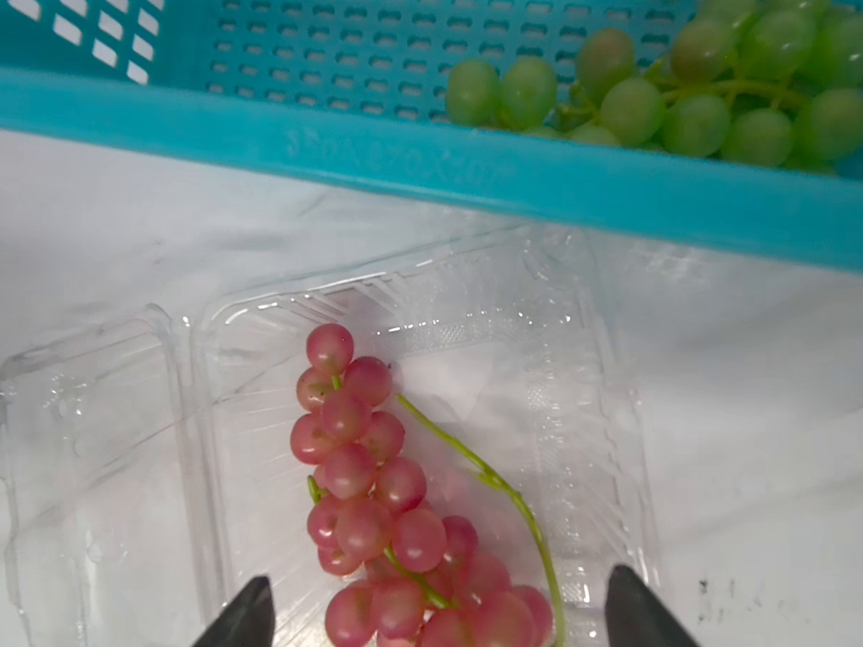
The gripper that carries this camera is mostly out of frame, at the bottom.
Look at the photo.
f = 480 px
### fingertips—the teal basket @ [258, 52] distance (cm)? Leave out the unit.
22.5

